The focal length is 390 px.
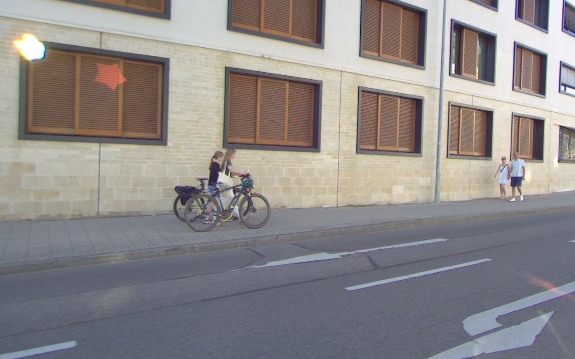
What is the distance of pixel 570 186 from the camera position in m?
22.2

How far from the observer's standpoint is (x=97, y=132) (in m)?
9.19

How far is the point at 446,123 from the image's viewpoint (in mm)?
14438

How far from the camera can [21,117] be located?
848 cm

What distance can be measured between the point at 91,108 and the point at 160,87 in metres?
1.63

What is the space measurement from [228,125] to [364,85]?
471 centimetres

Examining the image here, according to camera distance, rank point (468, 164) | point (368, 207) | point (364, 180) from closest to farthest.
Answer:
point (368, 207)
point (364, 180)
point (468, 164)

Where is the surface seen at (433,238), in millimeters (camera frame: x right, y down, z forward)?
(3017, 1175, 7950)

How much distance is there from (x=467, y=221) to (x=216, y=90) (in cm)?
752

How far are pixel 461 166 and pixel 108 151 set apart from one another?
12.6 meters

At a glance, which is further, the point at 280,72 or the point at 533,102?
the point at 533,102

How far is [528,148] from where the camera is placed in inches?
723

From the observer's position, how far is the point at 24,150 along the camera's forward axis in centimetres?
853

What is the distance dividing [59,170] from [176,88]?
10.4ft

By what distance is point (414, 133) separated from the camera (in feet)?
45.3

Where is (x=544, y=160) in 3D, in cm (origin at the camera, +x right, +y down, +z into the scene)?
(1279, -88, 1882)

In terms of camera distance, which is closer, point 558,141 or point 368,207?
point 368,207

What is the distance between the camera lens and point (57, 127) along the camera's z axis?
8.94 meters

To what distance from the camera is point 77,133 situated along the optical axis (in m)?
9.03

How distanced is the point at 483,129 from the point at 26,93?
16.0 meters

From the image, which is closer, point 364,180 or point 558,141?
point 364,180

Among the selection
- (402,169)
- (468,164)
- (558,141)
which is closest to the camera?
(402,169)

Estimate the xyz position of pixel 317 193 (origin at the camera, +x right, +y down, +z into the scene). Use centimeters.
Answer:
(90, 41, 1175)
